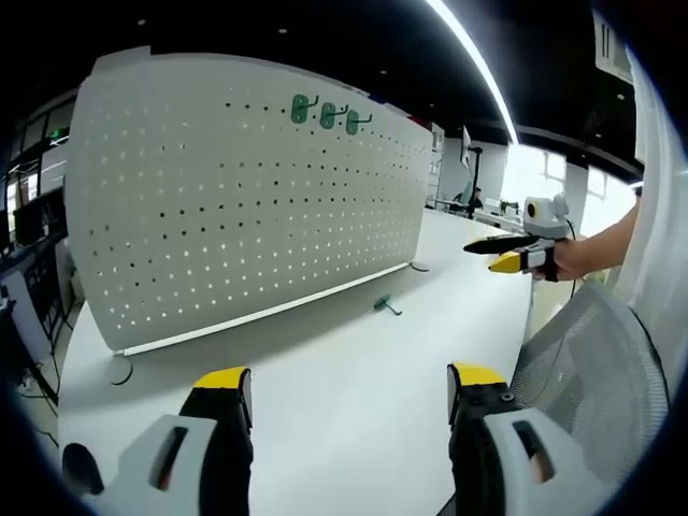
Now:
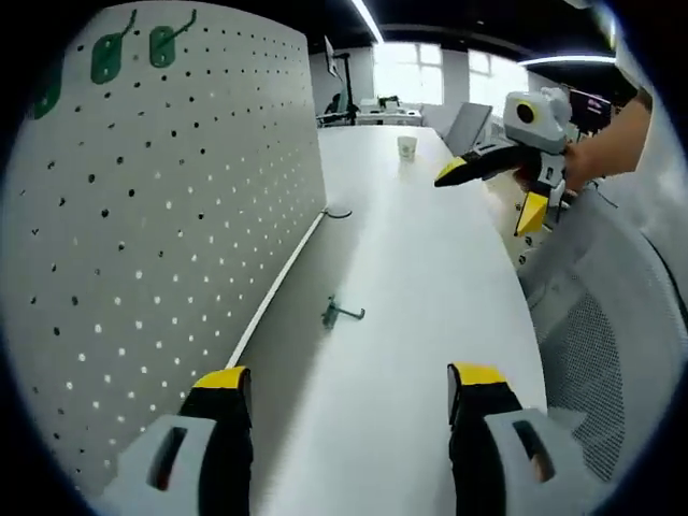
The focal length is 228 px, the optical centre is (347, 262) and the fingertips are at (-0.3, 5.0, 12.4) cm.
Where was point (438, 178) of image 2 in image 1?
[466, 245]
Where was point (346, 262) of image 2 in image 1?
[407, 291]
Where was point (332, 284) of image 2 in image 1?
[393, 294]
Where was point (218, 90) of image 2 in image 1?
[353, 154]
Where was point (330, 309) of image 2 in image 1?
[382, 302]
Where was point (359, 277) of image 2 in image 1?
[412, 299]
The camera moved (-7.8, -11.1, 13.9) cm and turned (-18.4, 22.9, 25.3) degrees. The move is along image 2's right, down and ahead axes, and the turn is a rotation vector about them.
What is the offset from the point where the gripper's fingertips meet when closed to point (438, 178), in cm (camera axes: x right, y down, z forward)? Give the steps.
In image 1: (466, 245)
Lens distortion: too large to triangulate
Depth by eye ≈ 22.7 cm
Right of the camera ≈ 10.1 cm
Down from the camera ≈ -9.3 cm
From the fingertips = (right, down, depth) − fingertips = (10.1, -9.3, 22.7) − (-0.3, 5.0, 12.4) = (10.4, -14.3, 10.3) cm
Between the fingers? no
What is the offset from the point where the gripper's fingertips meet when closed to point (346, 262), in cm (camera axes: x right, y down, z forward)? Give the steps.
In image 1: (407, 291)
Lens distortion: small
With the camera's turn undone = (407, 291) rotated by (18.4, -22.9, -25.3) degrees = (307, 210)
Shift in y = 210 − 262 = -52 px
Pixels from centre = 210 − 262 = -52 px
Depth = (focal length × move down − pixels from centre × move ahead) / shift = (228 × (-11.1) − (-52) × 13.9) / (-52) = (-2530.8 − (-722.8)) / (-52) = -1808 / (-52) = 34.8 cm
Right of the camera = (x − centre x) × depth / focal length = (346 − 347) × 34.8 / 228 = -0.2 cm
Down from the camera = (y − centre y) × depth / focal length = (262 − 262) × 34.8 / 228 = 0.0 cm
From the fingertips = (right, down, depth) − fingertips = (-0.2, 0.0, 34.8) − (-0.3, 5.0, 12.4) = (0.1, -5.0, 22.4) cm
Between the fingers? no
